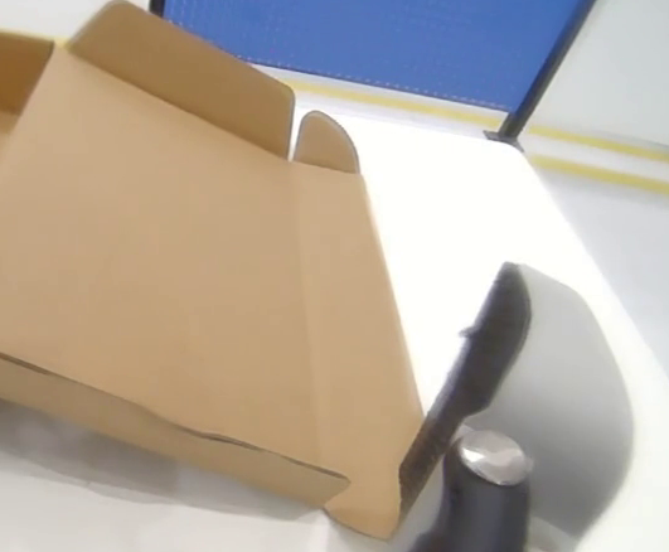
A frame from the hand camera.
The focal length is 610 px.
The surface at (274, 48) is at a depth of 242.1 cm.
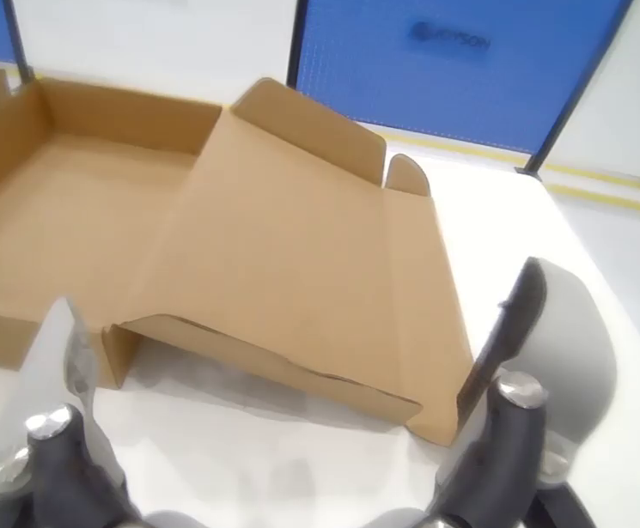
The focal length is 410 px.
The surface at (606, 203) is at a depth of 258.4 cm.
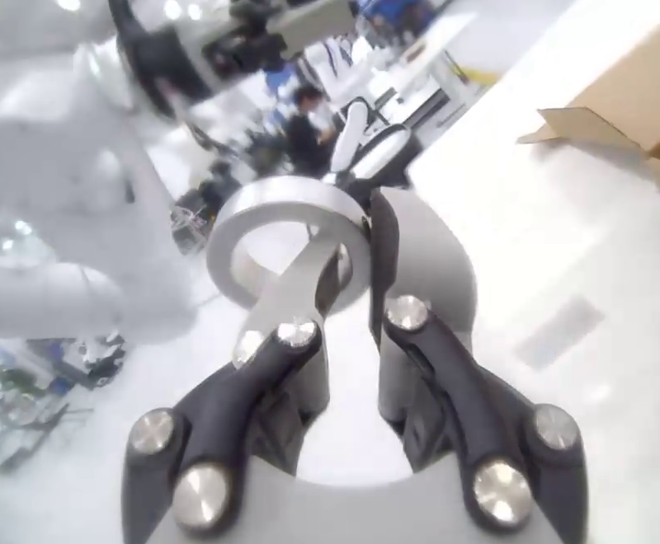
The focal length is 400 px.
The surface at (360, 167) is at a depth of 276.7 cm.
